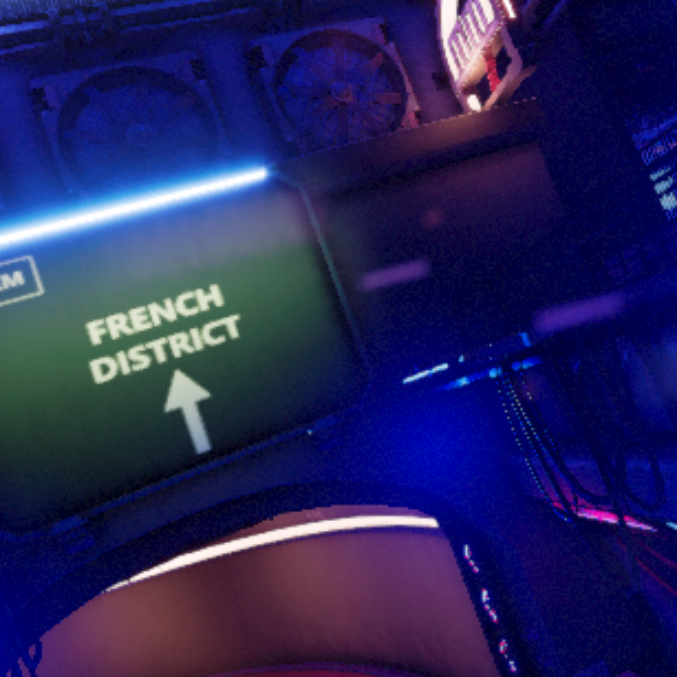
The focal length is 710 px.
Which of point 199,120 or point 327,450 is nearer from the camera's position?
point 327,450

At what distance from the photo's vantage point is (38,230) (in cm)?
1491

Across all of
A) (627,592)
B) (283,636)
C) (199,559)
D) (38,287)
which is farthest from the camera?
(199,559)

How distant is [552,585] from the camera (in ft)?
53.5

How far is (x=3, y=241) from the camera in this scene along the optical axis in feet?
49.0

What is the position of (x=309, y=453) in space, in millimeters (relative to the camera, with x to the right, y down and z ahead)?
(-464, 2462, 16123)

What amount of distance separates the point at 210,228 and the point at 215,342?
2494mm

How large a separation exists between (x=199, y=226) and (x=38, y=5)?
22.3ft

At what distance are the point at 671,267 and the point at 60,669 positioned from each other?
51800mm

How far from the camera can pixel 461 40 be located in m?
18.5

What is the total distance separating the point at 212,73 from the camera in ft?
66.5

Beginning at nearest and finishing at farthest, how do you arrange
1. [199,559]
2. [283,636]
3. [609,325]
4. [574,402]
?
1. [609,325]
2. [574,402]
3. [283,636]
4. [199,559]

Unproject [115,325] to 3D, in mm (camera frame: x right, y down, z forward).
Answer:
(-4284, -341, 15400)

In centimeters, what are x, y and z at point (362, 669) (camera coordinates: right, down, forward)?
(151, 1531, 3445)

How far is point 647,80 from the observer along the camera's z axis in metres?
27.3

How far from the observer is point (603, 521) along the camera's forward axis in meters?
15.0

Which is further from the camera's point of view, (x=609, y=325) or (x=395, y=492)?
(x=395, y=492)

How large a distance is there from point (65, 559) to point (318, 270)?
751 cm

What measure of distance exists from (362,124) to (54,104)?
7.68 meters

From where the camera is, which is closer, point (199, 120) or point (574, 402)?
point (574, 402)

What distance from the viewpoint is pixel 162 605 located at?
46.4 meters

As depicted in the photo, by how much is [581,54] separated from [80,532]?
19649 millimetres

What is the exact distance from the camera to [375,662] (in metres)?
34.1
